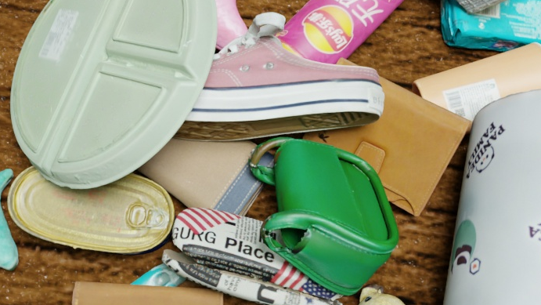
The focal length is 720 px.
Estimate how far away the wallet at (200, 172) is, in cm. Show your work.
Edges: (138, 171), (252, 173)
Actual size ≈ 10.8 cm
Apparent size = √((252 − 138)² + (173 − 171)²) = 114 px
Depth = focal length × actual size / apparent size = 720 × 10.8 / 114 = 68.2 cm
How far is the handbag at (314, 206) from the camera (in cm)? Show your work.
Edges: (326, 144), (326, 288)
Actual size ≈ 12.4 cm
Apparent size = 288 − 144 = 144 px
Depth = focal length × actual size / apparent size = 720 × 12.4 / 144 = 62.0 cm
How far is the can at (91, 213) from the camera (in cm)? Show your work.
Edges: (6, 204), (175, 215)
Actual size ≈ 15.3 cm
Apparent size = √((175 − 6)² + (215 − 204)²) = 169 px
Depth = focal length × actual size / apparent size = 720 × 15.3 / 169 = 65.2 cm
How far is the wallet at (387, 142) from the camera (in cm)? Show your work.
Edges: (304, 135), (427, 204)
Actual size ≈ 13.1 cm
Apparent size = √((427 − 304)² + (204 − 135)²) = 141 px
Depth = focal length × actual size / apparent size = 720 × 13.1 / 141 = 66.9 cm
